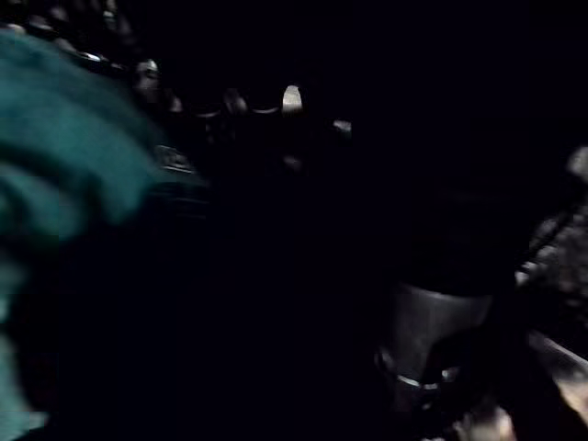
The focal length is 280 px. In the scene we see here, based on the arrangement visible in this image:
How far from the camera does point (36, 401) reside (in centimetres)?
8.3

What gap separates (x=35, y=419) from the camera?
3.21 inches

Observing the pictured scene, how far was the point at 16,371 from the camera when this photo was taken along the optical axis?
8.3 centimetres

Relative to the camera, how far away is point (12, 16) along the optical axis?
169 mm

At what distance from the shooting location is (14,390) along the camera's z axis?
0.268 ft

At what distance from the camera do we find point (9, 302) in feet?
0.292

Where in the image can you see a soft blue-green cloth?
(64, 156)

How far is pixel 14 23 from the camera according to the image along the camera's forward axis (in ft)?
0.551
